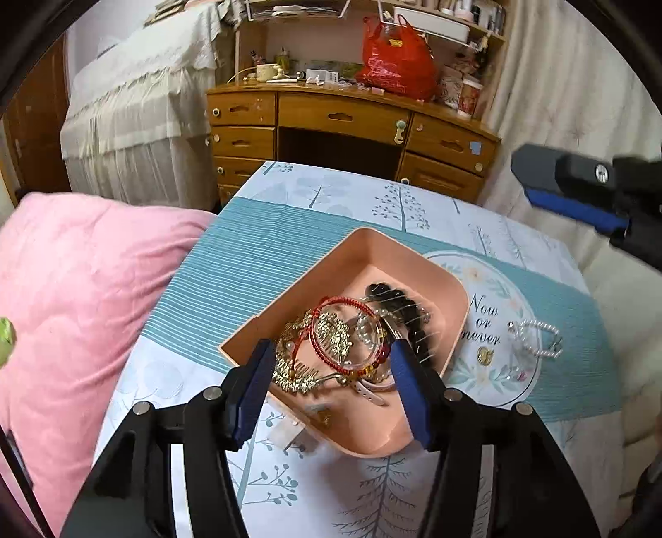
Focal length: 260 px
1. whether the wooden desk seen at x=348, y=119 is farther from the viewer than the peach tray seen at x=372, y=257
yes
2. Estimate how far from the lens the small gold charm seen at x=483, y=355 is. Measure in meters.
0.210 meters
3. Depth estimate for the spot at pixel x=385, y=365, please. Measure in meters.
0.183 meters
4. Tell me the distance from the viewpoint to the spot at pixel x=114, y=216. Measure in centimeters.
47.9 centimeters
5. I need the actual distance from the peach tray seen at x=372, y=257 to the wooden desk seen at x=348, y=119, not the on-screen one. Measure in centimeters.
75.3 centimeters
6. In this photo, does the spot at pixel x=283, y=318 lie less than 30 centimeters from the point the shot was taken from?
yes
